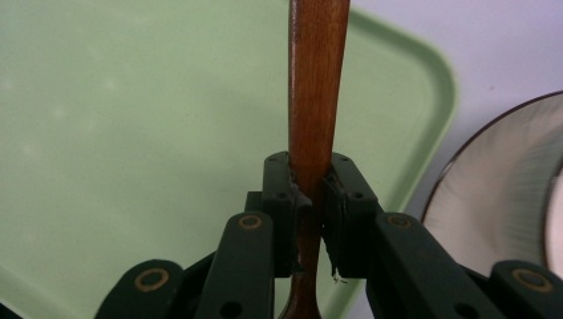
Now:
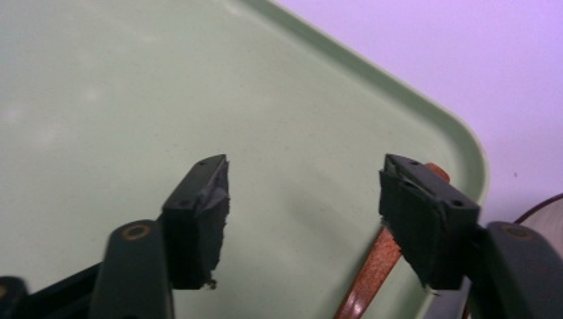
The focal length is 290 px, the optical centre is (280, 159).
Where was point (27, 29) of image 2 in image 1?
[40, 33]
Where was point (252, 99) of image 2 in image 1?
[243, 60]
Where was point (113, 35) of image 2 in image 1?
[110, 23]
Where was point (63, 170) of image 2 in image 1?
[109, 150]
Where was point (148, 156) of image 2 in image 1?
[168, 127]
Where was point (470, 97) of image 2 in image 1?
[450, 16]
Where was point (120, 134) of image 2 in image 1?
[142, 113]
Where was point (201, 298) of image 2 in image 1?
hidden
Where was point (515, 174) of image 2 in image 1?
[491, 88]
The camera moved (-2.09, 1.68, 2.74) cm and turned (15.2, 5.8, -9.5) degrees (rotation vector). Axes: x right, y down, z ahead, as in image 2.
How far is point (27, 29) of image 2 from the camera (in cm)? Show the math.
In image 1: (40, 33)
Lens distortion: small
Corrected for the turn = (40, 33) rotated by (-15.2, -5.8, 9.5) degrees = (31, 71)
Shift in y = 71 - 29 = 42 px
Pixels from centre = 71 - 159 = -88 px
Depth = (focal length * move down - pixels from centre * move ahead) / shift = (290 * 1.68 - (-88) * 2.74) / 42 = (487.2 - (-241.12)) / 42 = 728.32 / 42 = 17.3 cm
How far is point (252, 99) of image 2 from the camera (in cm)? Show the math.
In image 1: (243, 60)
Lens distortion: small
Corrected for the turn = (243, 60) rotated by (-15.2, -5.8, 9.5) degrees = (226, 133)
Shift in y = 133 - 99 = 34 px
Pixels from centre = 133 - 159 = -26 px
Depth = (focal length * move down - pixels from centre * move ahead) / shift = (290 * 1.68 - (-26) * 2.74) / 34 = (487.2 - (-71.24)) / 34 = 558.44 / 34 = 16.4 cm
